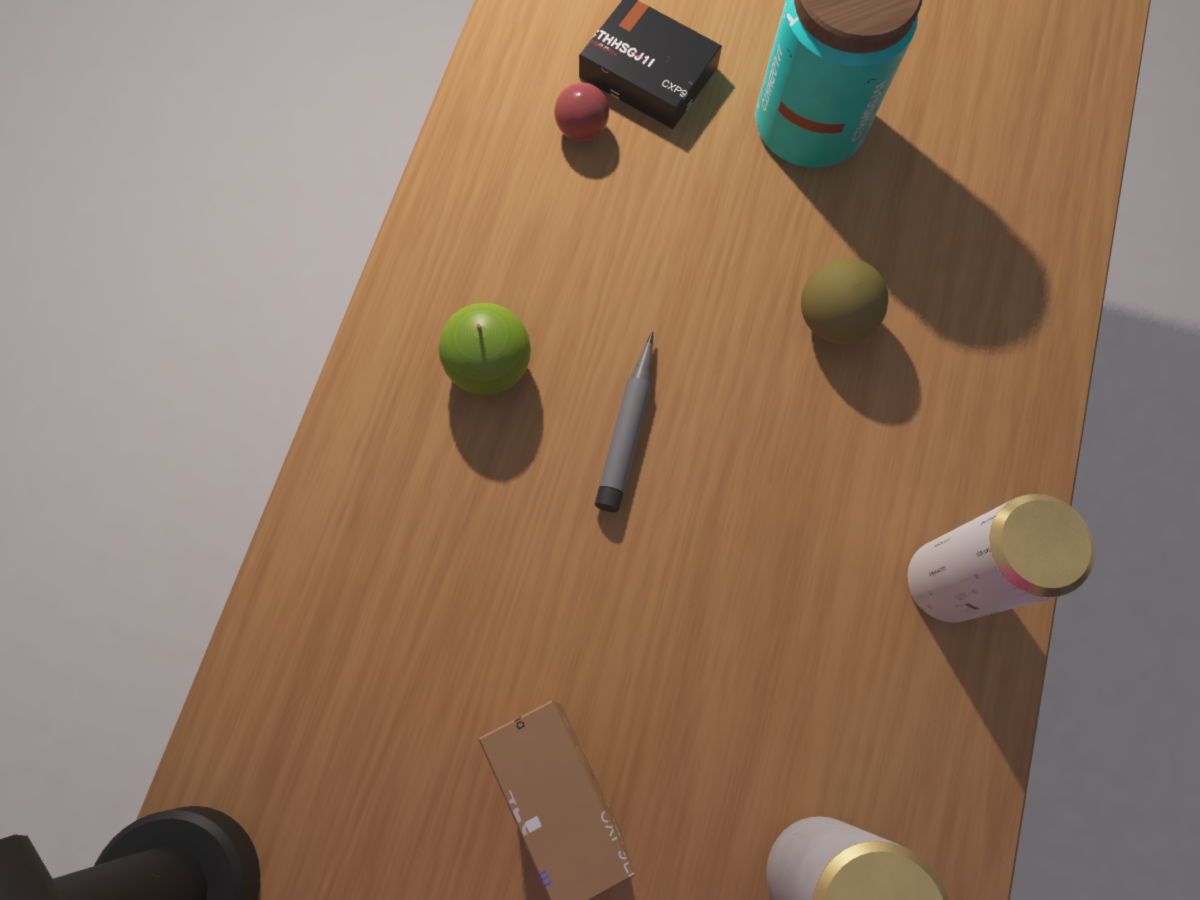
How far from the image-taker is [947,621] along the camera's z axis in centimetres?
57.7

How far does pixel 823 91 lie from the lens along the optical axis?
1.938ft

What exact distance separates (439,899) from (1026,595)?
1.210 ft

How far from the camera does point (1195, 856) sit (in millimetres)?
1198

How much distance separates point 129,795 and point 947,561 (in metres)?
1.129

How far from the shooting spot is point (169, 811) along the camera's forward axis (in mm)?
517

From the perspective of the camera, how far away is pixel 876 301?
1.936 ft

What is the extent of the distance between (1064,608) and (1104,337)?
428 millimetres

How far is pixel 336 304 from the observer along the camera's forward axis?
140.1 cm

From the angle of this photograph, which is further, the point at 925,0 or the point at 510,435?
the point at 925,0

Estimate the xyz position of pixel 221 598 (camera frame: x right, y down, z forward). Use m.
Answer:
(-0.525, 0.206, 1.274)

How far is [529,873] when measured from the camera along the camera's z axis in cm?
53.9

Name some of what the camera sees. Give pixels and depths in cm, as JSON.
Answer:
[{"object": "box", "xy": [558, 804], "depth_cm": 40.1}, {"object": "ball", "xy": [581, 111], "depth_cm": 64.4}]

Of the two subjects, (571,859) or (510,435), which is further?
(510,435)

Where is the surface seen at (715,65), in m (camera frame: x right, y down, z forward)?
(0.087, -0.288, 0.688)

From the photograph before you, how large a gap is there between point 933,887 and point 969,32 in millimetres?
613

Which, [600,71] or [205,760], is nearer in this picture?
[205,760]

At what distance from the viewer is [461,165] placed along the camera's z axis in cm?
67.2
